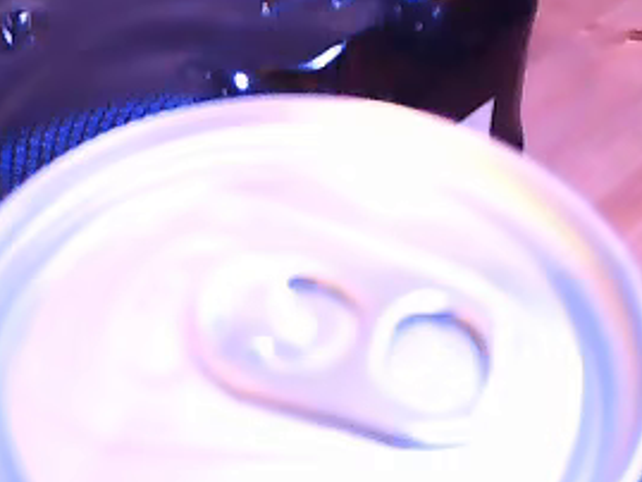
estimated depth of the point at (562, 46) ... 0.523 m
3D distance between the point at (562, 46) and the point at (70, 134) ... 0.314 m
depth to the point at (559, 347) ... 0.082 m
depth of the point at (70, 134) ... 0.273 m
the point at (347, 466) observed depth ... 0.073 m
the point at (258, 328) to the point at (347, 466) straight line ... 0.013 m
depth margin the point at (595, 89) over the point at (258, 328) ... 0.417 m
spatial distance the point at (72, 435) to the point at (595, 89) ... 0.454 m
